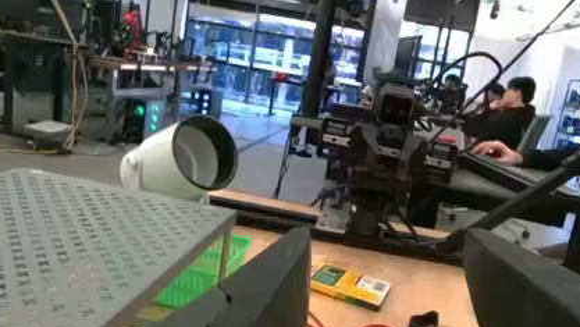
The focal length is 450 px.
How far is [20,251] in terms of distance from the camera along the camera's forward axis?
0.968 feet

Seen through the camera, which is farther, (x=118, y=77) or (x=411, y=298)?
(x=118, y=77)

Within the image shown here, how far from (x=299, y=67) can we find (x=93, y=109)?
2187 mm

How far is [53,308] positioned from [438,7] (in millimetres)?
4937

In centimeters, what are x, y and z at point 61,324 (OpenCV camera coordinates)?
(-10.5, 7.5, 22.3)

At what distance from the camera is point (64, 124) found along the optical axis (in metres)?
4.50

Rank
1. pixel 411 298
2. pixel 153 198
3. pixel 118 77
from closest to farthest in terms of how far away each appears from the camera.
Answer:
pixel 153 198 < pixel 411 298 < pixel 118 77

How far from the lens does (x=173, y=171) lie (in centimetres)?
61.0

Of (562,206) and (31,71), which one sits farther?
(31,71)

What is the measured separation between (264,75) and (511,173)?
14.452 feet

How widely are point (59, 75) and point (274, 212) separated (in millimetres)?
4299

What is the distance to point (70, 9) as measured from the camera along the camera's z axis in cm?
437.0

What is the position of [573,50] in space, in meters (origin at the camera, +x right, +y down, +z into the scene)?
(2.880, -1.149, 4.228)

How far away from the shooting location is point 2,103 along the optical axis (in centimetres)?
434.0

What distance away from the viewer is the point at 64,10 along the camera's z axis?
4309 mm

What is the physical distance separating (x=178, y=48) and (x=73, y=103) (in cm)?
139.0

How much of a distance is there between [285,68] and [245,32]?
2.053ft

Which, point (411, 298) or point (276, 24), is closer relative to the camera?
point (411, 298)

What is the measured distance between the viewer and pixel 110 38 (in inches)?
194.65

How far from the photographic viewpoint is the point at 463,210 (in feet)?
3.65

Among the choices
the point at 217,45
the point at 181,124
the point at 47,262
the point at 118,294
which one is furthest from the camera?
the point at 217,45

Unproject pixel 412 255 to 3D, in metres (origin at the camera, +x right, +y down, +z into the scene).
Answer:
(0.205, 0.154, 0.733)

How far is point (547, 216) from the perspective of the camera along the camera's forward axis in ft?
3.19
